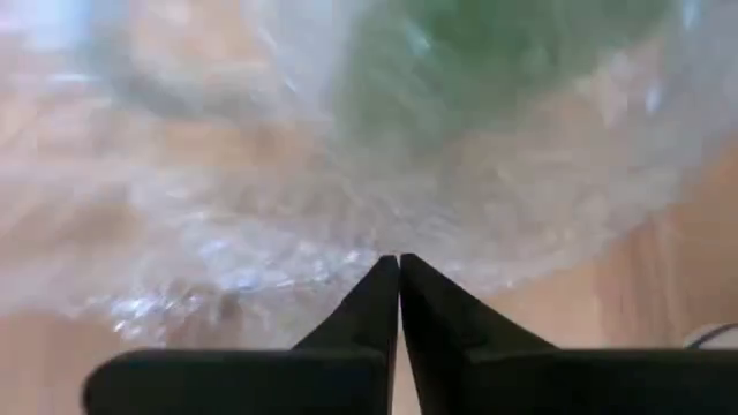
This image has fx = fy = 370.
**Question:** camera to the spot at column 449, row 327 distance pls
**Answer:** It's about 6.6 centimeters away.

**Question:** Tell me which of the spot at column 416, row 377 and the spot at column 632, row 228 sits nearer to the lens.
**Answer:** It looks like the spot at column 416, row 377 is nearer.

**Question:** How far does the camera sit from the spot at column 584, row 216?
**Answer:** Roughly 15.1 centimeters.

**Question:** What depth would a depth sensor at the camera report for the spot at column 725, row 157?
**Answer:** I'd estimate 16.5 centimeters.

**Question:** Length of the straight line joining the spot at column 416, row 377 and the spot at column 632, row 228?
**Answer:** Straight line: 12.0 centimeters.

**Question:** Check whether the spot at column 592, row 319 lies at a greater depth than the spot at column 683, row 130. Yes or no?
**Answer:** No

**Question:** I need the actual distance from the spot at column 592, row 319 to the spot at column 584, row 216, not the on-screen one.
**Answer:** roughly 4.1 centimeters

